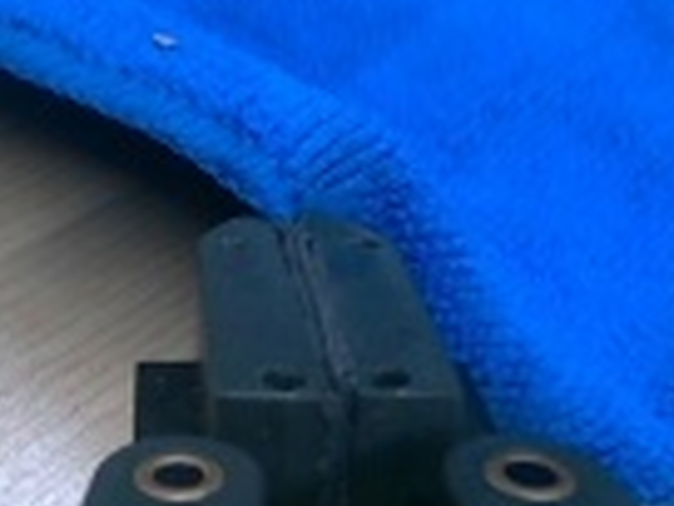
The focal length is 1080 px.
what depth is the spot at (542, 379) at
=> Approximately 11.6 cm.
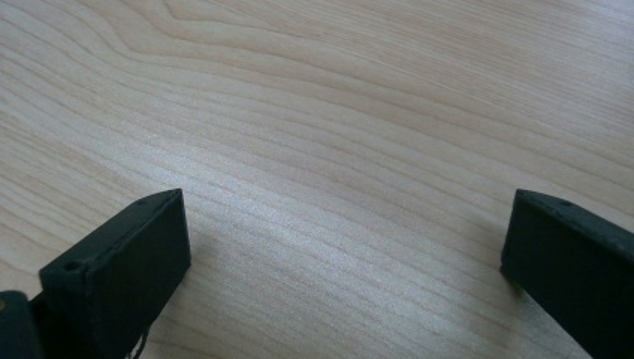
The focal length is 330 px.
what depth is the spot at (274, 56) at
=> Approximately 13.4 cm.
